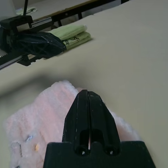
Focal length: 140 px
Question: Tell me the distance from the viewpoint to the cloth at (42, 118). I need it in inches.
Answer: Approximately 6.4 in.

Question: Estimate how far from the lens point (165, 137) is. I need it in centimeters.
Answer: Looks like 17.2 cm.

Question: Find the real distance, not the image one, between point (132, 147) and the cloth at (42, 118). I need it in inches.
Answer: About 4.7 in.

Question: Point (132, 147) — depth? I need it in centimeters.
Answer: About 6.8 cm.

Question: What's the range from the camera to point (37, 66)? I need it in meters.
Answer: I'd estimate 0.384 m.

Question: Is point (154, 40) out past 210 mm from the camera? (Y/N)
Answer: Y

